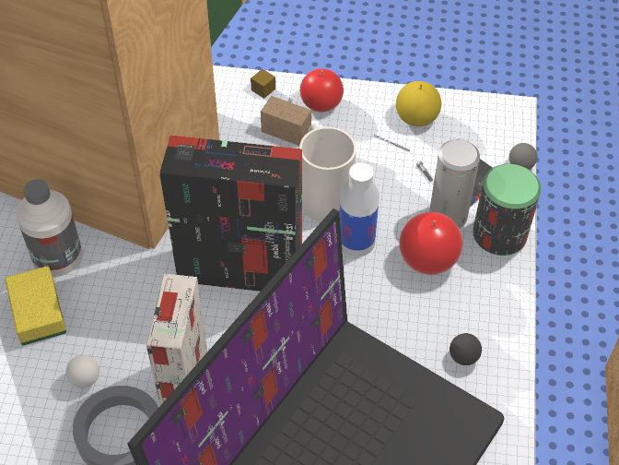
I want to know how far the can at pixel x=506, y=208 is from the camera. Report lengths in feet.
4.4
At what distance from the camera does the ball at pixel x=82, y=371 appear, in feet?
4.1
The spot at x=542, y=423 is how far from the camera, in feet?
6.9
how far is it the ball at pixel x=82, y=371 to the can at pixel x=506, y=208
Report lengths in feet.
1.8
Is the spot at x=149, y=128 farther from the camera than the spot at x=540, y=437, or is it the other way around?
spot at x=540, y=437
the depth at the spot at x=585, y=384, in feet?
7.1
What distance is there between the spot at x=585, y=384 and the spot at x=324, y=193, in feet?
3.3
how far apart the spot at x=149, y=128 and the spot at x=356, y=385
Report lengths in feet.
1.3
